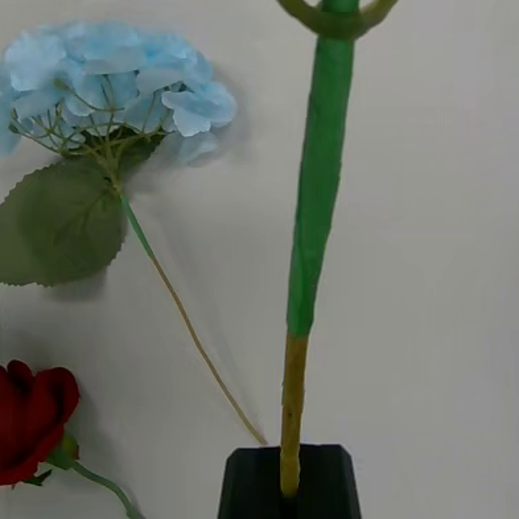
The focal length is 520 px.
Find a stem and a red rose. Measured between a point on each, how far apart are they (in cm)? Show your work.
Stem: at (132, 218), depth ≈ 37.2 cm
Red rose: at (11, 423), depth ≈ 33.6 cm
Gap across the image ≈ 15.1 cm
Depth gap = 37.2 − 33.6 = 3.6 cm
Distance = √(gap across the image² + depth gap²) = √(15.1² + 3.6²) = 15.5 cm
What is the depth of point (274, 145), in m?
0.354
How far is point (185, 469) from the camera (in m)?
0.366
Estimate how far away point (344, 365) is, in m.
0.343
